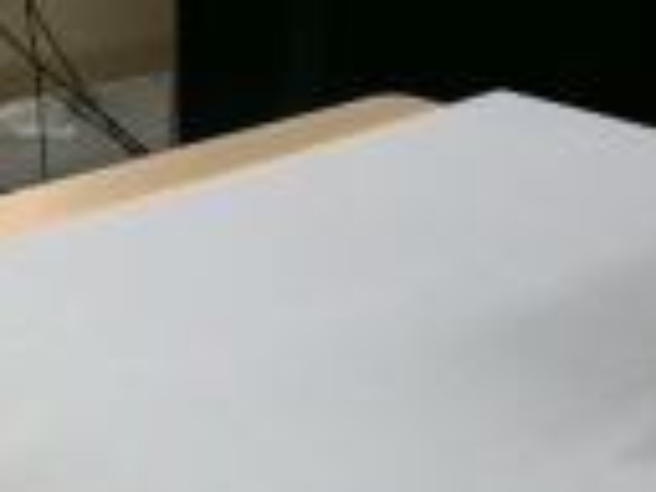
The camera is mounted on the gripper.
> Depth reading at the point at (84,453)?
a. 0.35 meters
b. 0.23 meters
a
> In three-dimensional space, how far apart are the point at (84,453) and the point at (622,58)?
a. 2.82 meters
b. 1.73 meters
c. 1.06 meters
c
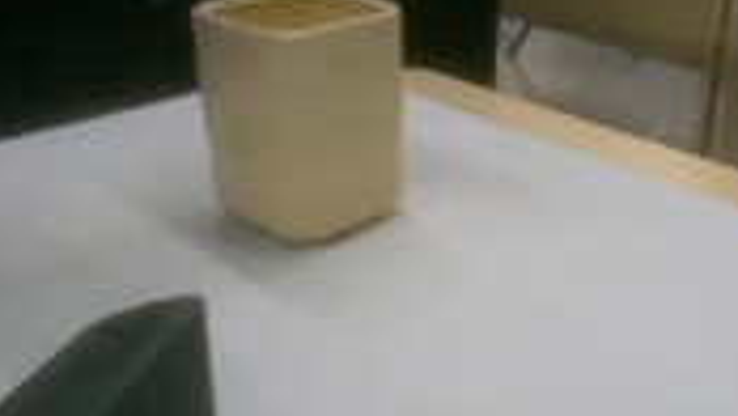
> Depth reading at the cup at pixel (303,108)?
a. 0.43 meters
b. 0.61 meters
a
> In three-dimensional space, how far apart are the cup at pixel (303,108) and the point at (443,142)?
a. 0.80 meters
b. 0.08 meters
c. 0.37 meters
d. 0.17 meters
d
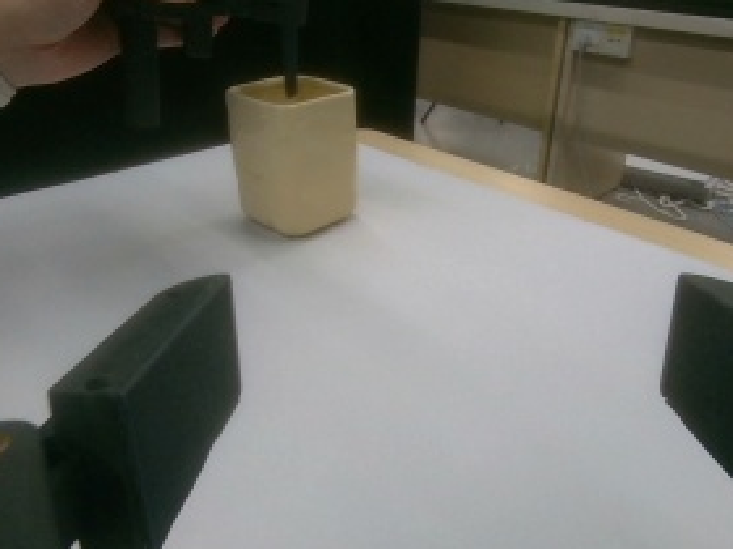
> Depth reading at the cream square cup at pixel (294,150)?
a. 0.20 meters
b. 0.42 meters
c. 0.09 meters
d. 0.89 meters
b
> In three-dimensional space, how far apart are the cream square cup at pixel (294,150) and the point at (595,477)?
a. 0.45 meters
b. 0.29 meters
c. 1.07 meters
d. 0.69 meters
b
